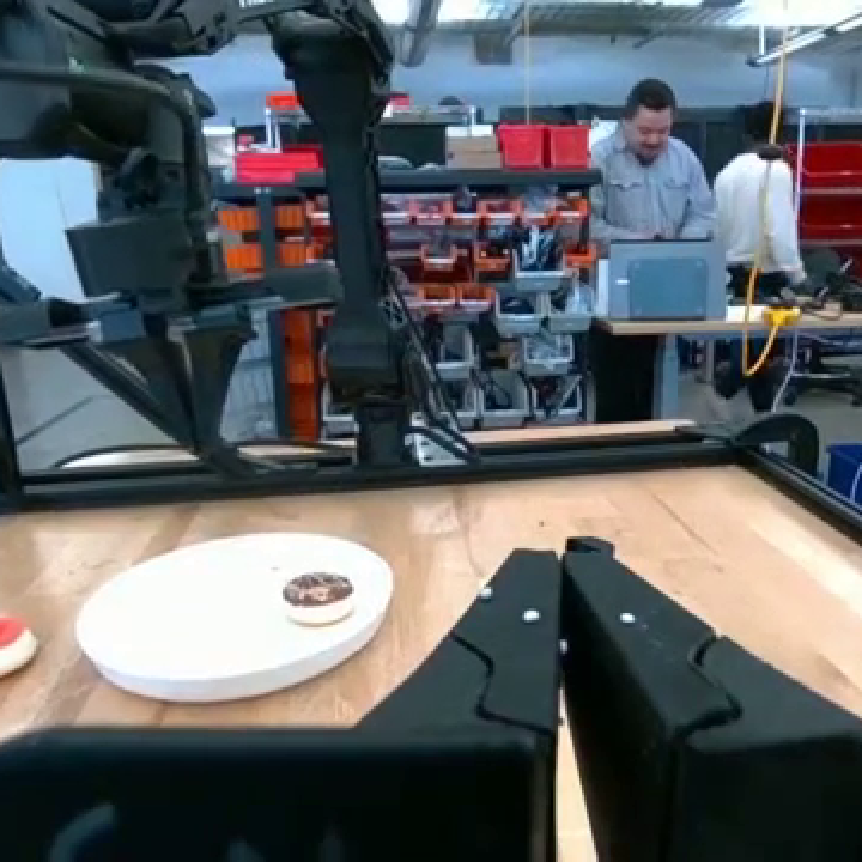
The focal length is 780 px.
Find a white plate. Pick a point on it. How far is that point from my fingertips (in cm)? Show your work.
Where the fingertips would meet: pixel (556, 565), depth ≈ 10.9 cm
White plate: pixel (192, 638), depth ≈ 47.4 cm
Forward = object depth − fingertip depth = 47.4 − 10.9 = 36.5 cm
Right of the fingertips ≈ -18.8 cm
Down from the fingertips ≈ 10.7 cm
Distance = √(forward² + right² + down²) = √(36.5² + (-18.8)² + 10.7²) = 42.4 cm
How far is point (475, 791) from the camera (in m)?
0.04
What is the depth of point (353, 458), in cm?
80.8
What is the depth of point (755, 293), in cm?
241.3
